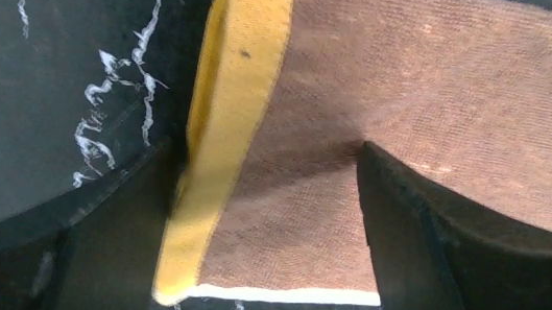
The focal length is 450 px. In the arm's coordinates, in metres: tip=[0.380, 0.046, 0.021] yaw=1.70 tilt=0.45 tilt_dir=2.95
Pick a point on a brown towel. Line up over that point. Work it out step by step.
Brown towel: at (542, 108)
Going straight down, the gripper lands at: (262, 147)
Gap right in the image ≈ 0.096 m
Gap up in the image ≈ 0.009 m
Image right, in the arm's axes = (cos(yaw), sin(yaw)) = (cos(1.70), sin(1.70)) = (-0.129, 0.992)
Image up, in the arm's axes = (-sin(yaw), cos(yaw)) = (-0.992, -0.129)
Move = gap right × image right + gap up × image up = 0.096 × (-0.129, 0.992) + 0.009 × (-0.992, -0.129) = (-0.021, 0.094) m
Goal = tip + move = (0.380, 0.046) + (-0.021, 0.094) = (0.359, 0.140) m
Length of the move = √((-0.021)² + 0.094²) = 0.096 m
Lined up already (within 0.02 m)? 0.096 ≥ 0.02, so no
